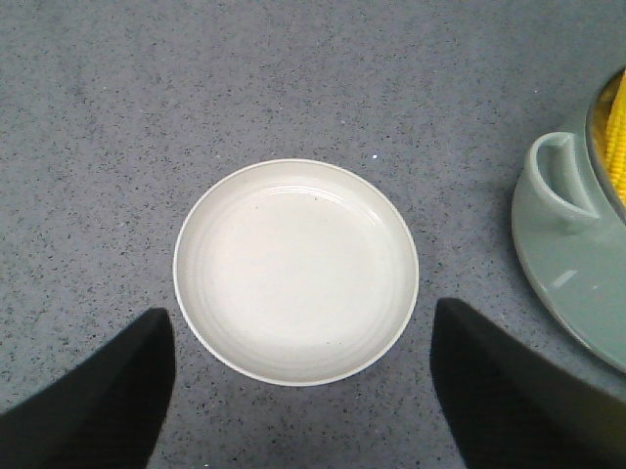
estimated depth of point [563, 214] (centimetres) ... 32.1
camera range to point [97, 165] (centimetres) ... 45.0
point [360, 408] or point [600, 56] in front ... point [360, 408]
point [482, 303] distance from viewpoint (centimetres) ... 40.9
